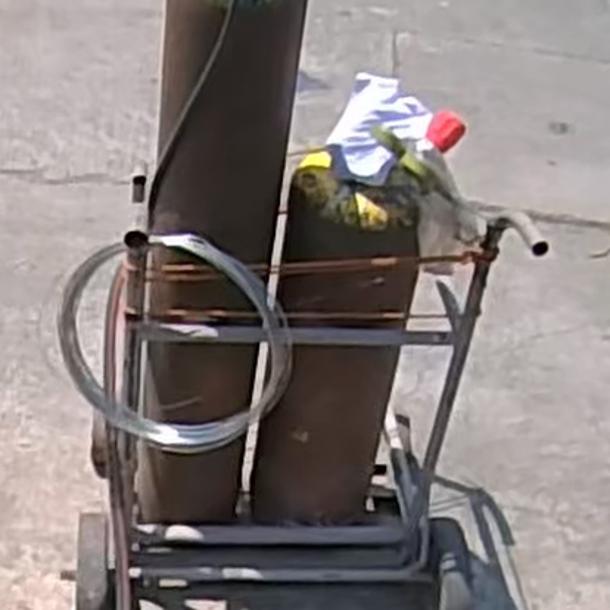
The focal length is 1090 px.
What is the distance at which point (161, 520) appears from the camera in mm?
2028

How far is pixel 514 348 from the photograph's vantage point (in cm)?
274.7

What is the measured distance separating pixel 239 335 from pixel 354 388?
0.969 feet

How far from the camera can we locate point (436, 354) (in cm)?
250.1

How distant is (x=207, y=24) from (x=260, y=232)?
0.388 m

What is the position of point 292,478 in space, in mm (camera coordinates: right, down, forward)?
(-24, 321, 2059)

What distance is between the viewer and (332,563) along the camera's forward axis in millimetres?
2078

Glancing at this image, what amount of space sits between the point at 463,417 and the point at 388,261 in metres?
0.948

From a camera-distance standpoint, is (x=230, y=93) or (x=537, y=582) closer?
(x=230, y=93)

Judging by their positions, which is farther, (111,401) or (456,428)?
(456,428)

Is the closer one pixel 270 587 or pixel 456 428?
pixel 270 587

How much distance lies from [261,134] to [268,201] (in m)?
0.139

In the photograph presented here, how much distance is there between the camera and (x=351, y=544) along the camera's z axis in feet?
6.834

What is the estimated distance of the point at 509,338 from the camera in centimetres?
277.2

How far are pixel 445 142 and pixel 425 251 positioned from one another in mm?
202

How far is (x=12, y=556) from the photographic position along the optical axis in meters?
2.114

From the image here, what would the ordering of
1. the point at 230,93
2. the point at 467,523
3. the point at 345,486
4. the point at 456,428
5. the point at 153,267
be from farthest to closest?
the point at 456,428, the point at 467,523, the point at 345,486, the point at 153,267, the point at 230,93

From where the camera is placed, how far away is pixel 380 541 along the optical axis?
206.7 centimetres

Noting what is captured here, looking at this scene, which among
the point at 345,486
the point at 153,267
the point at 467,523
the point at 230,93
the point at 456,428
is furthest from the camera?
the point at 456,428

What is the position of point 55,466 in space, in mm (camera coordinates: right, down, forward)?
(-528, 340, 2303)

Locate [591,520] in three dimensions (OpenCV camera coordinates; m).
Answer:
(0.603, 0.453, 2.380)

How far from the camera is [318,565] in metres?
2.076

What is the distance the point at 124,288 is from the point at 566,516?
114.1cm
